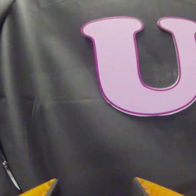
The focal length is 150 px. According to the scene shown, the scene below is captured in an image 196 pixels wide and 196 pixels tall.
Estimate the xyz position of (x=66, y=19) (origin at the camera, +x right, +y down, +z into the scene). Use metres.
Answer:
(-0.086, -0.257, 0.354)

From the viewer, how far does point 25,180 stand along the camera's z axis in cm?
27.3

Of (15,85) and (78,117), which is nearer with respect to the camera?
(15,85)

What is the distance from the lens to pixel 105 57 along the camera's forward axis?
354 mm

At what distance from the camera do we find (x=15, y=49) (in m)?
0.318

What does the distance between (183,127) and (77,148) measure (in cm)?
28.8

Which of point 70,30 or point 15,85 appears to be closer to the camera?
point 15,85

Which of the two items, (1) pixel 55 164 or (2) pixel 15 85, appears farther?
(1) pixel 55 164

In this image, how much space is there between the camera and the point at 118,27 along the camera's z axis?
0.338 meters

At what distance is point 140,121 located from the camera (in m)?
0.350

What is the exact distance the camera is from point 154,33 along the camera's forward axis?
1.069ft

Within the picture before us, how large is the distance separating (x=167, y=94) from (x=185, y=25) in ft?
0.776

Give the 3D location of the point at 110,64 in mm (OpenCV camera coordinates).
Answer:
(29, -94, 355)

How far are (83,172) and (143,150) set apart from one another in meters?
0.176

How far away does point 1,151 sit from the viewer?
27.5 cm

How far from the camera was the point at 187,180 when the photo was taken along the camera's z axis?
0.323m

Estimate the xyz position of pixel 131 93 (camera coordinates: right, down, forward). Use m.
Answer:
(0.081, -0.014, 0.351)

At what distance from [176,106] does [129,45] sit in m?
0.210

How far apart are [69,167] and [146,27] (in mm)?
474

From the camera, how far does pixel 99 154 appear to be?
13.90 inches

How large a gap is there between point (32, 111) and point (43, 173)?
0.604 ft
